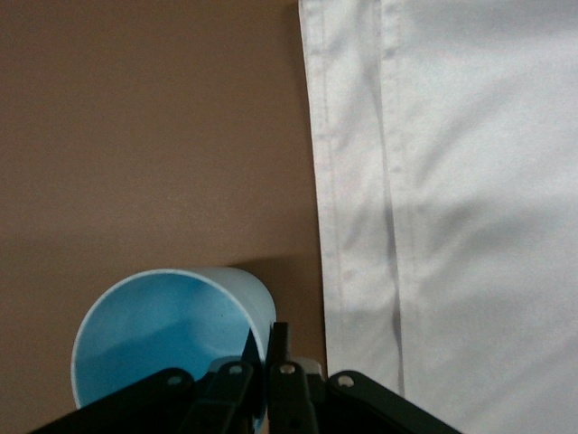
In this image, is the point at [29, 302] over 8.6 centimeters away from the camera?

Yes.

I want to know how far the blue cup at [171, 334] is from the camera. Answer in a sentence.

The distance from the camera to the blue cup at [171, 334] comes out to 19.6 centimeters.

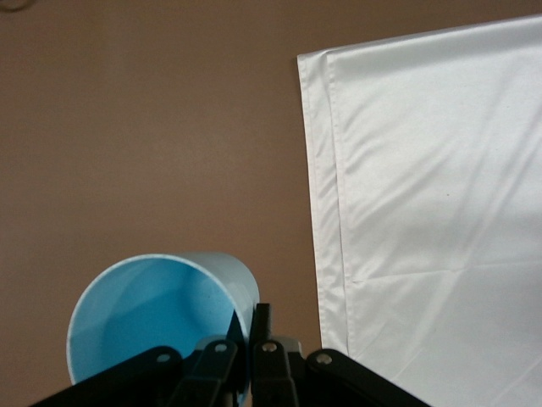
In this image, is the point at [513, 213] over 110 centimeters away from the camera?

No.

I want to know how far the cloth at [423, 213] is from the camera. Answer in a sentence.

The distance from the camera to the cloth at [423, 213] comes out to 49.0 centimeters.

